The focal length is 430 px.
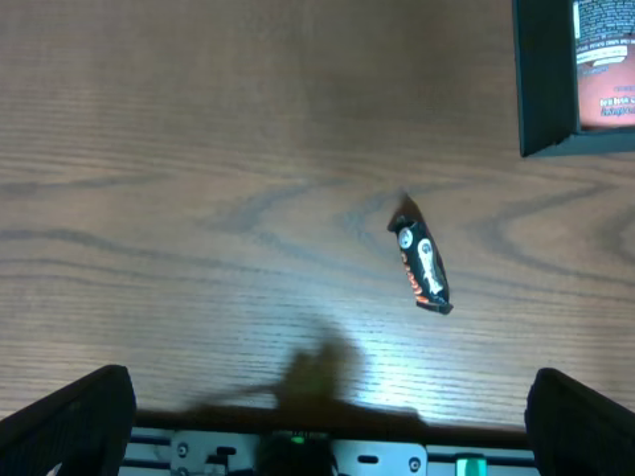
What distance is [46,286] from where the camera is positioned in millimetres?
375

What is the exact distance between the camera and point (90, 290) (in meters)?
0.372

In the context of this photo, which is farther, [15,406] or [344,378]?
[15,406]

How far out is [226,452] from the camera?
33.5cm

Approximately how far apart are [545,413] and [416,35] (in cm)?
32.9

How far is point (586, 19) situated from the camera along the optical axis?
272mm

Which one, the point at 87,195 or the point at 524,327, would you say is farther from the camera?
the point at 87,195

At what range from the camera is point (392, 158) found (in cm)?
34.8

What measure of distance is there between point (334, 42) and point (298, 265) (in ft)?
0.605

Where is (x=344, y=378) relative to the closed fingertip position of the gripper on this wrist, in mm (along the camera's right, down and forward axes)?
(22, 83, 260)

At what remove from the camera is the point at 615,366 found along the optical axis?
0.336 m

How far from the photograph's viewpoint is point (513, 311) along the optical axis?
342mm

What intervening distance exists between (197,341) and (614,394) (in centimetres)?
34.3

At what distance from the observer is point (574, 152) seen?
0.321 m

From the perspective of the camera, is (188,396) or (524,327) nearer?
(524,327)

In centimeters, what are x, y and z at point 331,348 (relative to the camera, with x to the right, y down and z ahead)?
(1.2, 9.1, 35.5)

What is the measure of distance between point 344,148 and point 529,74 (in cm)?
14.9

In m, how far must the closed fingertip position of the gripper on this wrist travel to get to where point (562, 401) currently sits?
0.048

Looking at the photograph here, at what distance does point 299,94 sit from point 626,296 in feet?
1.015

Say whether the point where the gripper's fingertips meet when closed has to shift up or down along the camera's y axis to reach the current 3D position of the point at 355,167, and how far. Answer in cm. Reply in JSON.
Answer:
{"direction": "up", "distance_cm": 9.1}

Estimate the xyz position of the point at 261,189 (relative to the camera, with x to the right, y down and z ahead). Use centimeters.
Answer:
(-4.6, -4.0, 35.8)

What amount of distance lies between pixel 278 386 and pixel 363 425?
0.077 m

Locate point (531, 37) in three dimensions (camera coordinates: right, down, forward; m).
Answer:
(0.159, -0.149, 0.314)

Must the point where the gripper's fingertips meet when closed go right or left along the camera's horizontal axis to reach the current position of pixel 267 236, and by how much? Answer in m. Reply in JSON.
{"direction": "left", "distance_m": 0.042}

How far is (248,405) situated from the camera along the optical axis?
0.362 meters
